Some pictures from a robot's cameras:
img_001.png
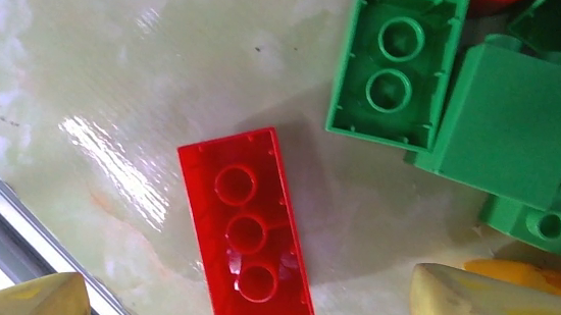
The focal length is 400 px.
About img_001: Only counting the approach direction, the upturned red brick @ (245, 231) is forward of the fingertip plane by 4 cm.
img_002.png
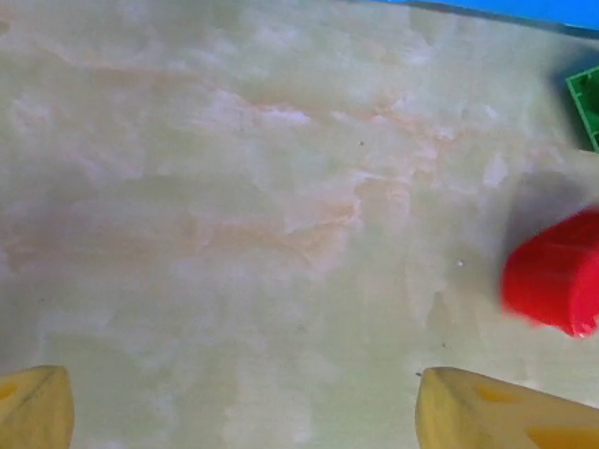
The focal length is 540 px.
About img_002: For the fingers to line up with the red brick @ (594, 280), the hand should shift 10 cm to the right.
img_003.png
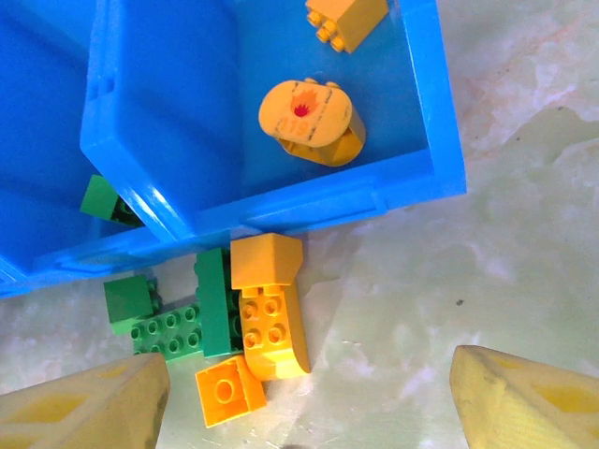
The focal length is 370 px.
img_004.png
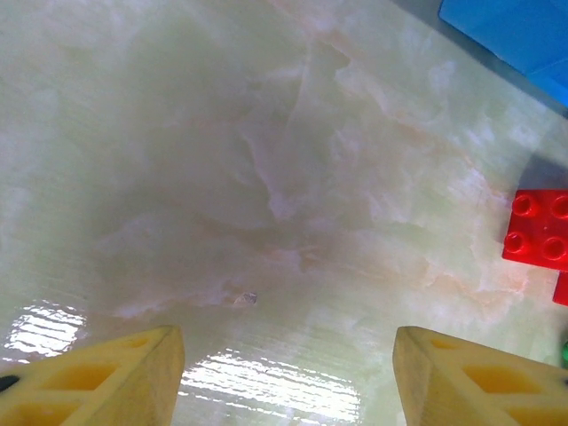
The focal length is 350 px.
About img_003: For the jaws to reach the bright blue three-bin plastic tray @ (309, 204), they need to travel 0 cm to the right, 0 cm up and 10 cm forward.
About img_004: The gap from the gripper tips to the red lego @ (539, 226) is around 12 cm.
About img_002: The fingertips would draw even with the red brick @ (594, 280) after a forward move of 6 cm.
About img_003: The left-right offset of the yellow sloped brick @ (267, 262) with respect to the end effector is 2 cm to the left.
